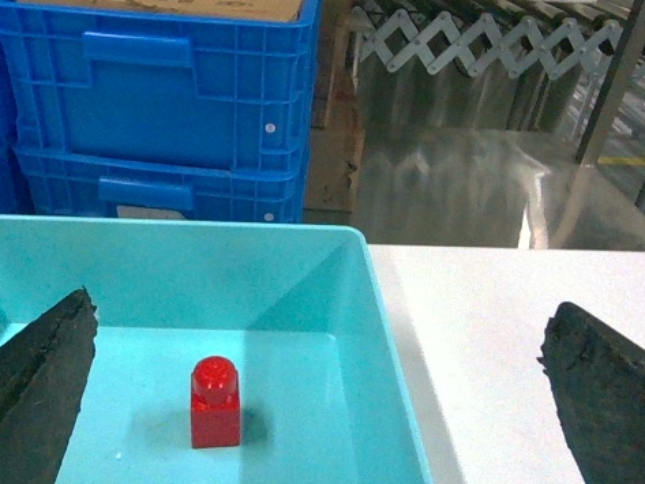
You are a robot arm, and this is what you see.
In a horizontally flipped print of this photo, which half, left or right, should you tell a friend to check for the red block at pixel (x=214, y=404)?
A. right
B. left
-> A
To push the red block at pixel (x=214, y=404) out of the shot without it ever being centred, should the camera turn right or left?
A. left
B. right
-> B
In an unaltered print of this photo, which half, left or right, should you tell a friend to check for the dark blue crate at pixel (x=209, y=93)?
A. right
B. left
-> B
